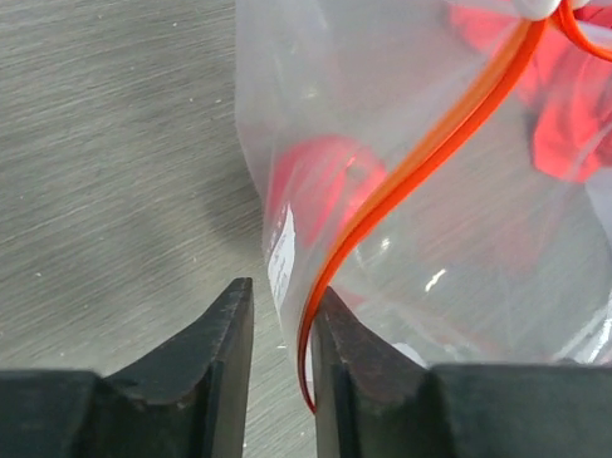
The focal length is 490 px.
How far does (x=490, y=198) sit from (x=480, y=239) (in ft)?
0.153

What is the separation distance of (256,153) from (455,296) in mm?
243

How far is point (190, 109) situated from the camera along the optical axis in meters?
0.366

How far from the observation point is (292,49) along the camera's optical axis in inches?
16.45

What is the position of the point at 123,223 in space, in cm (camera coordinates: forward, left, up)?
(33.4, 12.5, 0.3)

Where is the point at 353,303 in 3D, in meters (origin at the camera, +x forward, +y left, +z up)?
(0.422, -0.040, -0.063)

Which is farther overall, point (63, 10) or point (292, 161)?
point (292, 161)

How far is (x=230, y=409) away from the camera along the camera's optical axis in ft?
0.319

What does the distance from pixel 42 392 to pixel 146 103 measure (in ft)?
1.138

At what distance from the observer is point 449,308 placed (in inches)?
18.86

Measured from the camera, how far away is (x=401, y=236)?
45.7 cm

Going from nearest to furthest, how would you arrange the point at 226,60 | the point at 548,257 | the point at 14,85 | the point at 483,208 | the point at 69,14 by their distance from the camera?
the point at 14,85, the point at 69,14, the point at 226,60, the point at 483,208, the point at 548,257

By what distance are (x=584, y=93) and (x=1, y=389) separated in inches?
24.48

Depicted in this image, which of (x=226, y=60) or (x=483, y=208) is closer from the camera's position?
(x=226, y=60)

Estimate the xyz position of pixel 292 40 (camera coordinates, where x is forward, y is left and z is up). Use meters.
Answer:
(0.419, 0.012, 0.160)

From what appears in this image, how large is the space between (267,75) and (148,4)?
0.103 meters

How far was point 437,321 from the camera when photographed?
0.470 meters

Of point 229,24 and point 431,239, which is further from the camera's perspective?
point 431,239

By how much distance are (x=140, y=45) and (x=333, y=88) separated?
0.168m

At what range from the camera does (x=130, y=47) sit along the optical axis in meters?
0.347

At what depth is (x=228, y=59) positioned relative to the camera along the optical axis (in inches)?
15.19

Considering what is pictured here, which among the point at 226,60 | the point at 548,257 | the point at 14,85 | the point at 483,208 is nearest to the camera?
the point at 14,85

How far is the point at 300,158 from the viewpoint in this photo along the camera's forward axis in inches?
15.96
